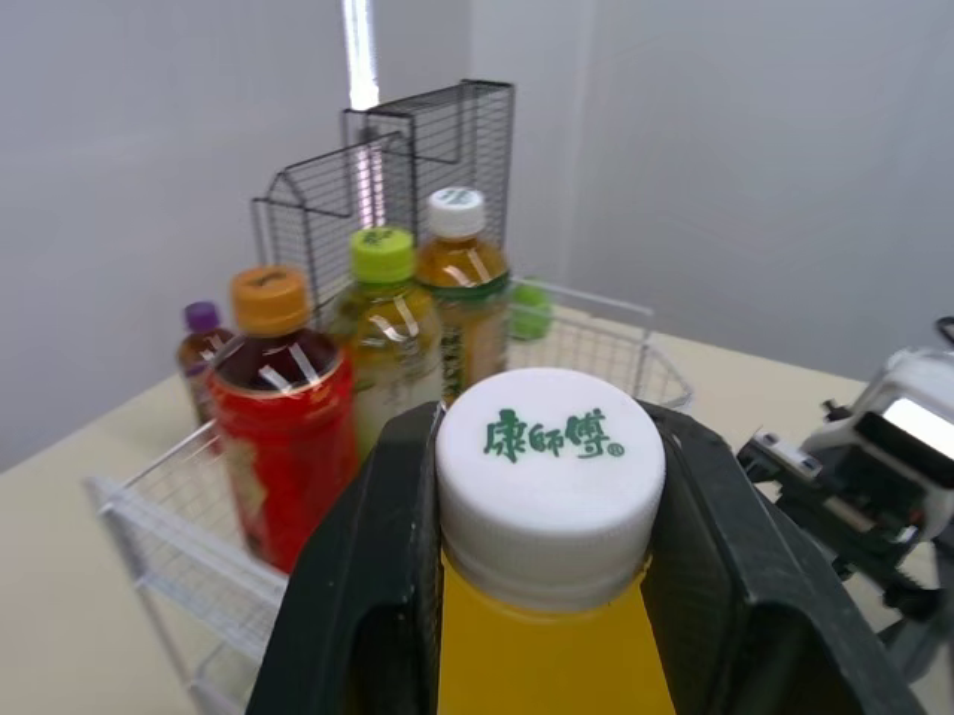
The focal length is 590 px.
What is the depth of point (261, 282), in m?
0.244
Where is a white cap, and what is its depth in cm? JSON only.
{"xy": [549, 461], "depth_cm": 7.6}
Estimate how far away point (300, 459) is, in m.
0.255
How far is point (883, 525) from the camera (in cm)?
21.5
